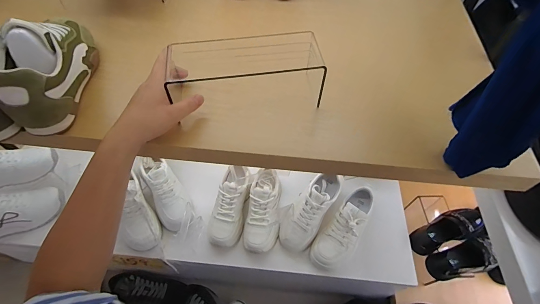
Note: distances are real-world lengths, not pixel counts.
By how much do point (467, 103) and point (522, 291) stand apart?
0.310 meters

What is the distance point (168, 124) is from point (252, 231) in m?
0.423

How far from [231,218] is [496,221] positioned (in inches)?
21.45

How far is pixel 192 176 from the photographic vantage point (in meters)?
1.041

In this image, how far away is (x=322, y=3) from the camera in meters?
0.577

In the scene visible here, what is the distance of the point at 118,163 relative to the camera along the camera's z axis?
0.345 meters

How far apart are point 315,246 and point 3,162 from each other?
816 millimetres

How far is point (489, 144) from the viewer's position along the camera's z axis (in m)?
0.318

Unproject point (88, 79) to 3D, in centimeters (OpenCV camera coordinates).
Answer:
(-29.3, -11.7, 45.6)

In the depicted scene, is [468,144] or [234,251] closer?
[468,144]

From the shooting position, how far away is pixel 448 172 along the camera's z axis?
1.255 feet

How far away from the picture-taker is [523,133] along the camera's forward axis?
11.45 inches

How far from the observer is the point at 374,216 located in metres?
0.762

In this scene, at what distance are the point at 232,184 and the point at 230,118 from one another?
12.35 inches

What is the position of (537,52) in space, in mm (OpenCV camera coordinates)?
(246, -92, 259)

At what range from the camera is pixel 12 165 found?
0.724m

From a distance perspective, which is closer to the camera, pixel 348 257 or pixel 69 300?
pixel 69 300

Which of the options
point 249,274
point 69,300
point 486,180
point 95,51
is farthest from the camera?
point 249,274

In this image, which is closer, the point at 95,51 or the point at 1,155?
the point at 95,51

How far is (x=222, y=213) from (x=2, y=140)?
449 millimetres

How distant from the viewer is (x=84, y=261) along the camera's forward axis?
332 millimetres

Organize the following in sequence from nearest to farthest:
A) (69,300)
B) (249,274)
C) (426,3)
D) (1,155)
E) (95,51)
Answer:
(69,300)
(95,51)
(426,3)
(1,155)
(249,274)

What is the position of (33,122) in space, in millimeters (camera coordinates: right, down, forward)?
(-310, -38, 369)
